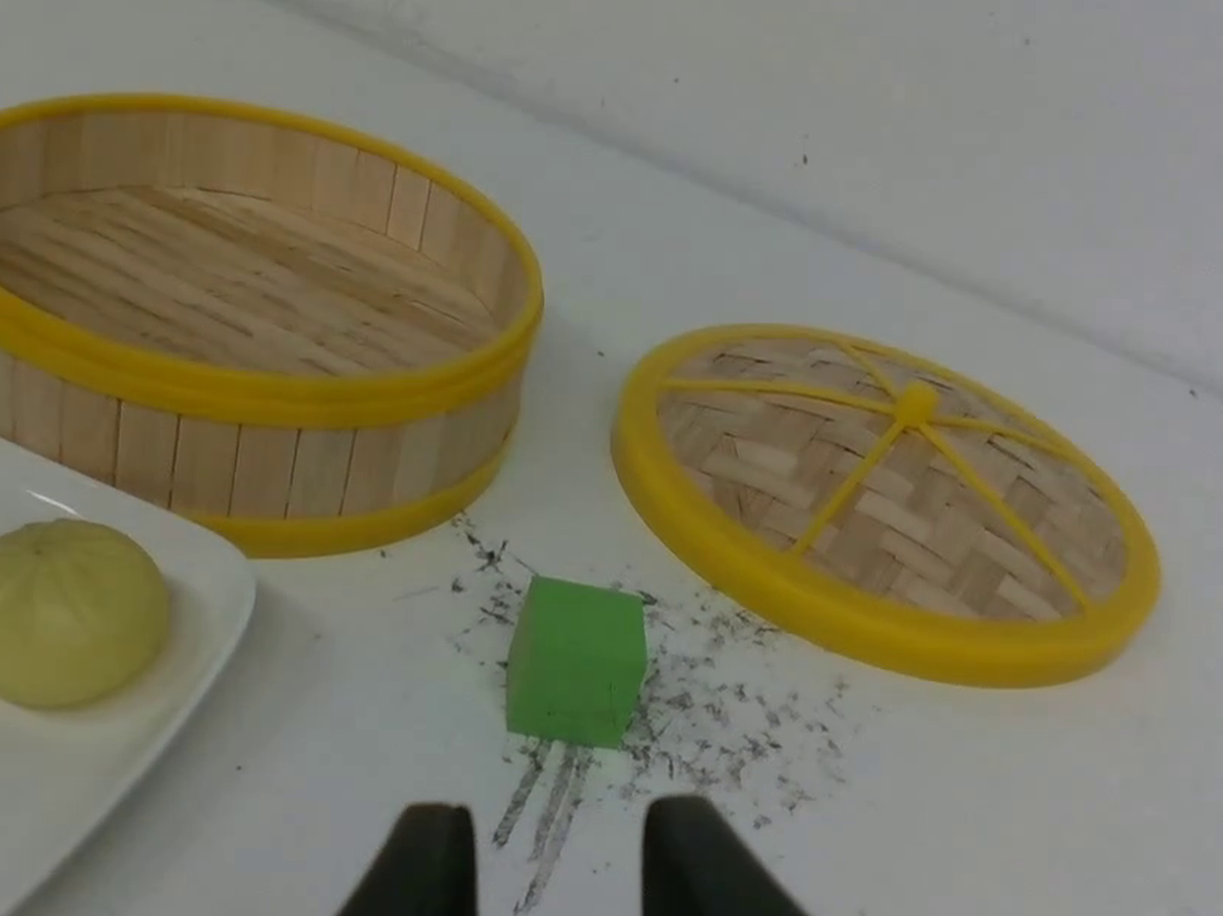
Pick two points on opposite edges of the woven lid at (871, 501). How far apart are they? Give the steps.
Actual span ≈ 20.9 cm
Edges: (625, 392), (1142, 621)
Apparent span = √((1142 − 625)² + (621 − 392)²) = 565 px
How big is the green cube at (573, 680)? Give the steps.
Actual span ≈ 4.7 cm
Edges: (562, 739), (593, 586)
Apparent span = √((593 − 562)² + (739 − 586)²) = 156 px
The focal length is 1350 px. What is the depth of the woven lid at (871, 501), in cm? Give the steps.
Depth = focal length × actual span ÷ apparent span = 1350 × 20.9 ÷ 565 = 49.9 cm
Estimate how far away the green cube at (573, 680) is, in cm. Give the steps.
Depth = focal length × actual span ÷ apparent span = 1350 × 4.7 ÷ 156 = 40.7 cm
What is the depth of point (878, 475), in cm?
50.6
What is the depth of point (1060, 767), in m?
0.45
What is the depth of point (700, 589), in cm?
48.1
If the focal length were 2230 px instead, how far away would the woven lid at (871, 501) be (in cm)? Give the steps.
Depth = focal length × actual span ÷ apparent span = 2230 × 20.9 ÷ 565 = 82.5 cm
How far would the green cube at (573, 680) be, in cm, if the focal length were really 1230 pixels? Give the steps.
Depth = focal length × actual span ÷ apparent span = 1230 × 4.7 ÷ 156 = 37.1 cm
